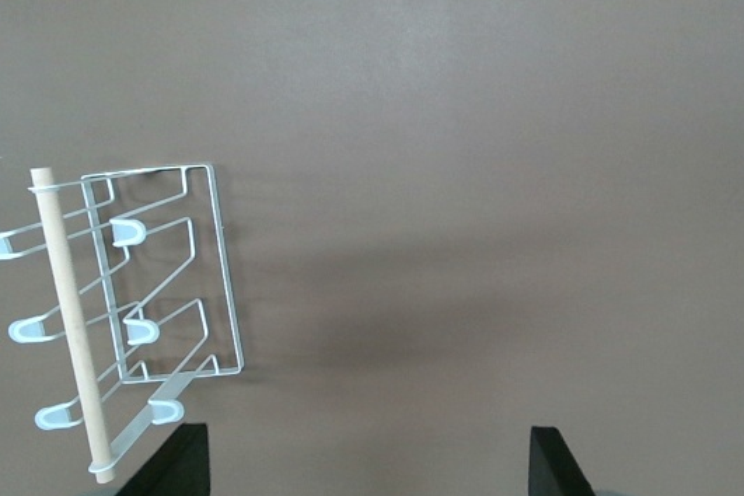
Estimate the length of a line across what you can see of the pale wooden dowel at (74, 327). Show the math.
Real size ≈ 23.5 cm
Edge pixels: (41, 168), (104, 466)
Apparent size = √((104 - 41)² + (466 - 168)²) = 305 px
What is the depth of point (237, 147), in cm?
55.2
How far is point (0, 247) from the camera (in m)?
0.431
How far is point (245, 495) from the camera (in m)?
0.630
